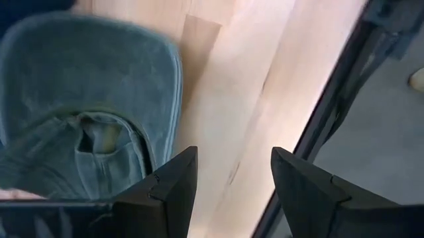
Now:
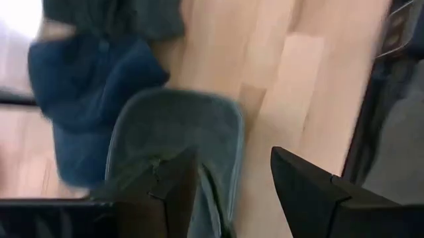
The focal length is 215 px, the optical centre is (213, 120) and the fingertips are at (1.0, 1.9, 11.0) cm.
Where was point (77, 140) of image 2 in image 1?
out of view
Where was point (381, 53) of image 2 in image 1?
out of view
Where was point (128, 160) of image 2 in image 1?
[34, 120]
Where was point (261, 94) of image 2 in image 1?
[213, 32]
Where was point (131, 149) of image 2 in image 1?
[32, 102]
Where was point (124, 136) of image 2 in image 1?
[16, 83]
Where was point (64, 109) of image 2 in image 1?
out of view
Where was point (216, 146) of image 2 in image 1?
[149, 103]
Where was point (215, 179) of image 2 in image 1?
[147, 146]
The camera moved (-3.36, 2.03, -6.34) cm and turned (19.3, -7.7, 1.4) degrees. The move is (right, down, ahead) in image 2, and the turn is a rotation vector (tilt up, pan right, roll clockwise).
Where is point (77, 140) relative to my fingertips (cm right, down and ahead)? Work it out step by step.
In image 1: out of view, so can't triangulate
Estimated depth: about 27.3 cm
Right of the camera = (x - centre x) * depth / focal length = (77 - 213) * 27.3 / 215 = -17.3 cm
Down from the camera = (y - centre y) * depth / focal length = (140 - 120) * 27.3 / 215 = 2.5 cm
From the fingertips = (right, down, depth) - fingertips = (-17.3, 2.5, 27.3) - (1.0, 1.9, 11.0) = (-18.3, 0.6, 16.3) cm
Between the fingers? no
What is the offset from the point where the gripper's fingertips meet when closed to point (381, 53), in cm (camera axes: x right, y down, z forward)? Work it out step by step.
In image 1: out of view, so can't triangulate
Estimated depth: about 21.0 cm
Right of the camera: about 16.6 cm
Down from the camera: about -6.6 cm
From the fingertips = (right, down, depth) - fingertips = (16.6, -6.6, 21.0) - (1.0, 1.9, 11.0) = (15.6, -8.5, 10.0) cm
Between the fingers? no
